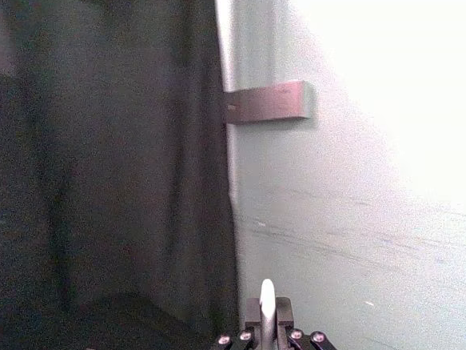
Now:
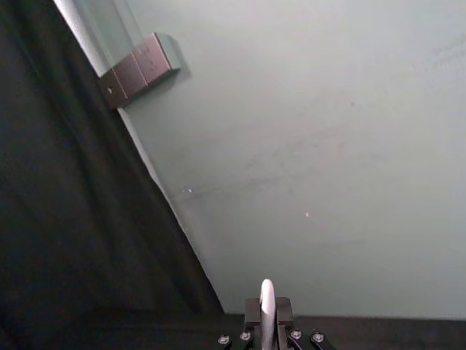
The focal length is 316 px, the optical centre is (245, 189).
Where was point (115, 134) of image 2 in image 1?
[217, 147]
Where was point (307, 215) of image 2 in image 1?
[370, 304]
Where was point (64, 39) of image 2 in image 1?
[211, 48]
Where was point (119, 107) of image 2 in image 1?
[231, 124]
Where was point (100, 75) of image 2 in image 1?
[227, 91]
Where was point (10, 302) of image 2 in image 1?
[72, 259]
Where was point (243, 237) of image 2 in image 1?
[293, 291]
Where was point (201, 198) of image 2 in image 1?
[270, 237]
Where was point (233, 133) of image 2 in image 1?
[331, 196]
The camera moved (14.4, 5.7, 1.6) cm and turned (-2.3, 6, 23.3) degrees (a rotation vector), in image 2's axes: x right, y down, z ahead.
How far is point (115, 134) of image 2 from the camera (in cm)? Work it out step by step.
Same point in image 1: (217, 147)
Lens distortion: small
With the camera's turn undone = (217, 147) rotated by (2.3, -6, -23.3) degrees = (167, 155)
Shift in x = 167 - 115 = 52 px
Pixels from centre = 167 - 245 = -78 px
Depth = (focal length * move right - pixels from centre * move ahead) / shift = (316 * 14.4 - (-78) * 1.6) / 52 = (4550.4 - (-124.8)) / 52 = 4675.2 / 52 = 89.9 cm
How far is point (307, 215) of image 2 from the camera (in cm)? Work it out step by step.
Same point in image 1: (370, 304)
Lens distortion: small
With the camera's turn undone = (370, 304) rotated by (2.3, -6, -23.3) degrees = (363, 237)
Shift in x = 363 - 307 = 56 px
Pixels from centre = 363 - 245 = 118 px
Depth = (focal length * move right - pixels from centre * move ahead) / shift = (316 * 14.4 - 118 * 1.6) / 56 = (4550.4 - 188.8) / 56 = 4361.6 / 56 = 77.9 cm
